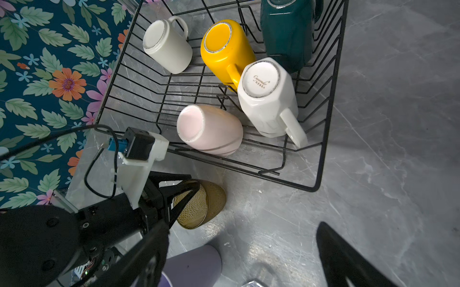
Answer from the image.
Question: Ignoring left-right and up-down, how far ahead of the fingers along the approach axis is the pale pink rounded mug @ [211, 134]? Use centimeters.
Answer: 15.5

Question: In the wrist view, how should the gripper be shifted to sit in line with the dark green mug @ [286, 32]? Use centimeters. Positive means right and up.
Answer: 6.5, 11.2

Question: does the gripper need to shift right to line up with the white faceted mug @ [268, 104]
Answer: yes

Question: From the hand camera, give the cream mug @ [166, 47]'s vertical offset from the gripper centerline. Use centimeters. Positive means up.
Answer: 10.0

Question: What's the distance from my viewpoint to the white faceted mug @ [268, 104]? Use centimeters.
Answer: 19.0

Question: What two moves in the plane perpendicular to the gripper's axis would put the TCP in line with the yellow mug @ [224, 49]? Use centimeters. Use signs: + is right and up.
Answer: -2.2, 9.3

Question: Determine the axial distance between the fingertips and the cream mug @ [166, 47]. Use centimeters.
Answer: 33.9

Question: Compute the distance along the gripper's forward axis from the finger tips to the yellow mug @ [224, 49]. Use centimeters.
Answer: 21.4

